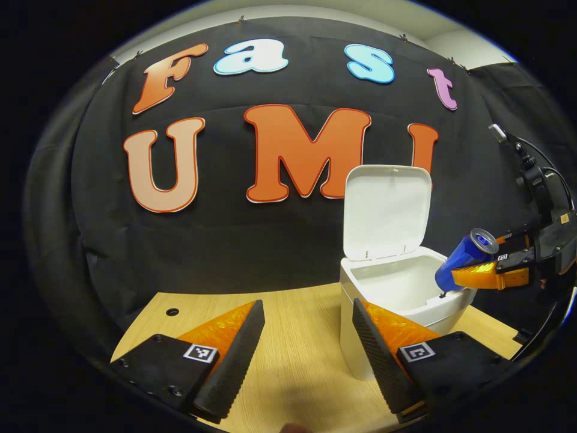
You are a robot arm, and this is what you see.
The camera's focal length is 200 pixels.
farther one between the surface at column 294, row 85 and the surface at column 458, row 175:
surface at column 458, row 175
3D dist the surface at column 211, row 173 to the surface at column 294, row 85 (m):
0.366
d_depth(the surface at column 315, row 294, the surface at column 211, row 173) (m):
0.126
